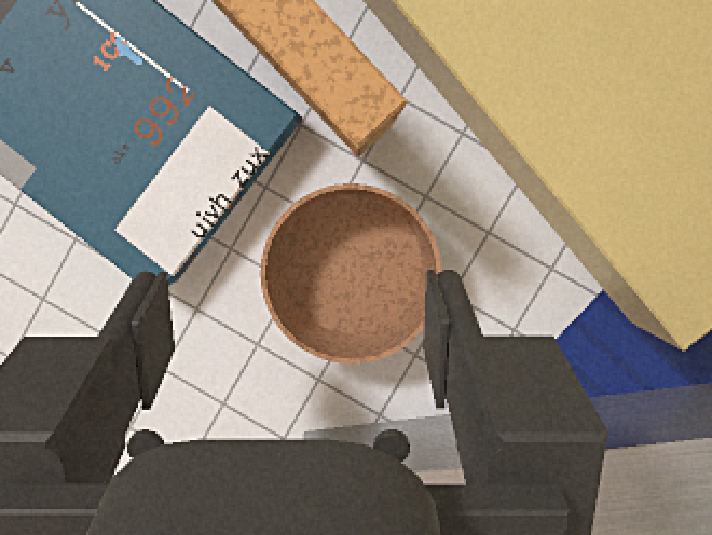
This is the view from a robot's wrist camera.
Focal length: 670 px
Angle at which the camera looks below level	82 degrees
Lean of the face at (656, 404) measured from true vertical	0 degrees
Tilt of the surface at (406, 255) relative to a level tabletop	1 degree
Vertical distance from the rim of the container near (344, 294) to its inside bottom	23 millimeters
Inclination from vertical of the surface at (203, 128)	90 degrees
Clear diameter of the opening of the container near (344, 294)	51 millimeters
